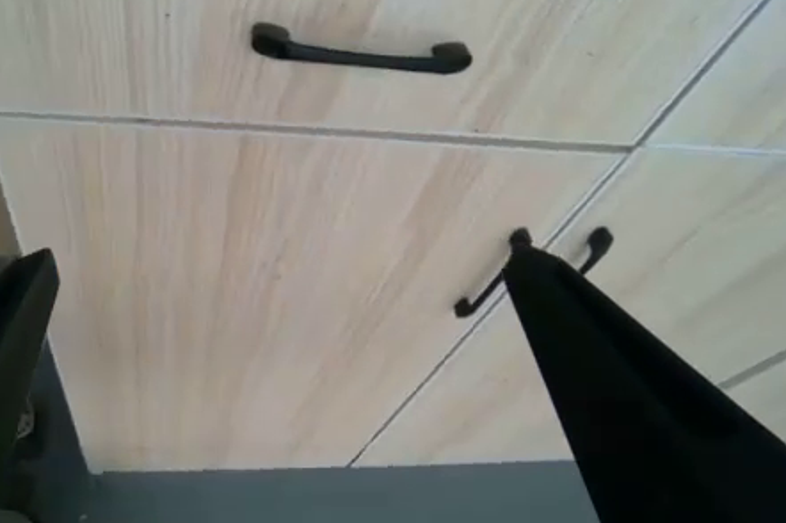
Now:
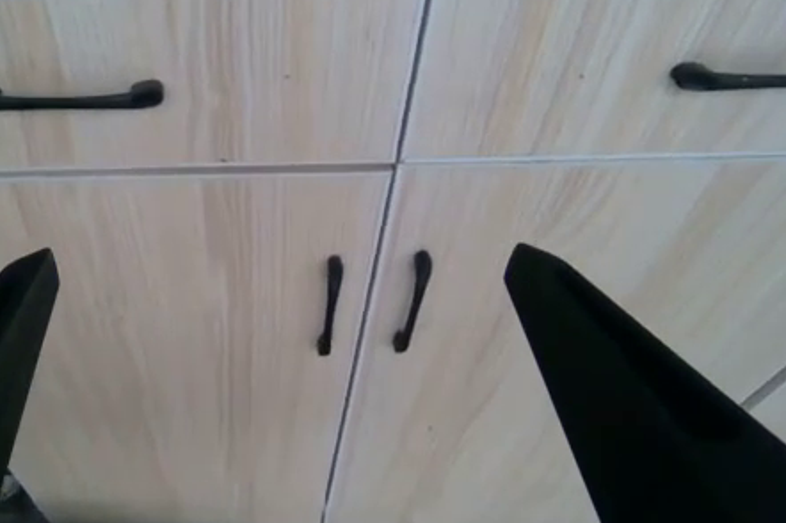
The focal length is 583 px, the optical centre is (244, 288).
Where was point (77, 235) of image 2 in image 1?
[283, 195]
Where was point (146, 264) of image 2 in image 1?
[336, 222]
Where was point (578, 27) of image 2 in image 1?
out of view
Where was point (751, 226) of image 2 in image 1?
out of view
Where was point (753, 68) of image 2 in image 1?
out of view
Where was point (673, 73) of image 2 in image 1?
out of view
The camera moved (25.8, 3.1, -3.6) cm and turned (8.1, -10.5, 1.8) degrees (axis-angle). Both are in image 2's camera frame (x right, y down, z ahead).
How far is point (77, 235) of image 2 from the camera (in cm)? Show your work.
In image 1: (283, 195)
Lens distortion: small
Corrected for the turn = (283, 195) rotated by (-8.1, 10.5, -1.8) degrees = (390, 274)
Disparity in x = 390 − 77 = 313 px
Pixels from centre = 390 − 244 = 146 px
Depth = (focal length × move right − pixels from centre × move ahead) ÷ disparity = (583 × 25.8 − 146 × (-3.6)) ÷ 313 = (15041.4 − (-525.6)) ÷ 313 = 15567 ÷ 313 = 49.7 cm
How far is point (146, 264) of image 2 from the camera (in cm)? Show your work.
In image 1: (336, 222)
Lens distortion: small
Corrected for the turn = (336, 222) rotated by (-8.1, 10.5, -1.8) degrees = (448, 299)
Disparity in x = 448 − 146 = 302 px
Pixels from centre = 448 − 244 = 204 px
Depth = (focal length × move right − pixels from centre × move ahead) ÷ disparity = (583 × 25.8 − 204 × (-3.6)) ÷ 302 = (15041.4 − (-734.4)) ÷ 302 = 15775.8 ÷ 302 = 52.2 cm
